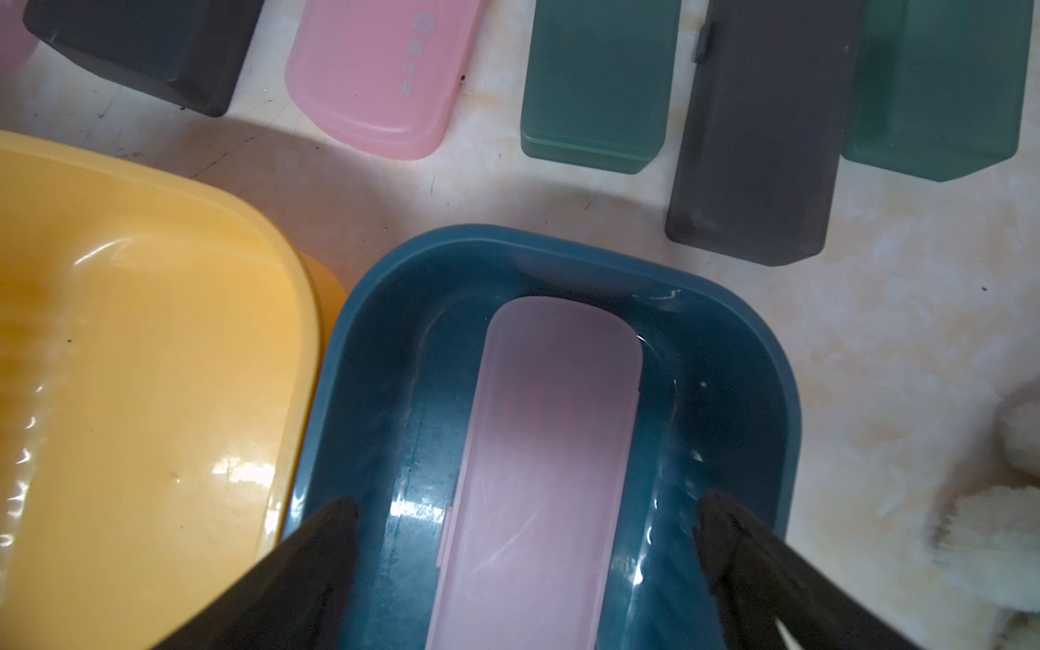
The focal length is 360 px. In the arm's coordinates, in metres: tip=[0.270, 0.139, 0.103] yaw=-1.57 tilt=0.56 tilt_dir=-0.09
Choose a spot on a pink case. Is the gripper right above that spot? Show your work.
Pink case: at (551, 427)
Going straight down, the gripper lands at: (523, 454)
Offset right in the picture ≈ 0.013 m
Offset up in the picture ≈ 0.012 m
Picture right, in the arm's axes = (cos(yaw), sin(yaw)) = (cos(-1.57), sin(-1.57)) = (0.001, -1.000)
Picture up, in the arm's axes = (-sin(yaw), cos(yaw)) = (1.000, 0.001)
Move = offset right * picture right + offset up * picture up = 0.013 * (0.001, -1.000) + 0.012 * (1.000, 0.001) = (0.012, -0.013) m
New position = tip + move = (0.270, 0.139) + (0.012, -0.013) = (0.282, 0.126) m
Distance to move = sqrt(0.012^2 + (-0.013)^2) = 0.018 m
Lined up (within 0.02 m)? 0.018 < 0.02, so yes
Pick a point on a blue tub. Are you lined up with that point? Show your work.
Blue tub: at (749, 348)
Going straight down, the gripper lands at: (523, 454)
Offset right in the picture ≈ 0.084 m
Offset up in the picture ≈ 0.046 m
Picture right, in the arm's axes = (cos(yaw), sin(yaw)) = (cos(-1.57), sin(-1.57)) = (0.001, -1.000)
Picture up, in the arm's axes = (-sin(yaw), cos(yaw)) = (1.000, 0.001)
Move = offset right * picture right + offset up * picture up = 0.084 * (0.001, -1.000) + 0.046 * (1.000, 0.001) = (0.046, -0.084) m
New position = tip + move = (0.270, 0.139) + (0.046, -0.084) = (0.316, 0.055) m
Distance to move = sqrt(0.046^2 + (-0.084)^2) = 0.096 m
Lined up (within 0.02 m)? 0.096 >= 0.02, so no
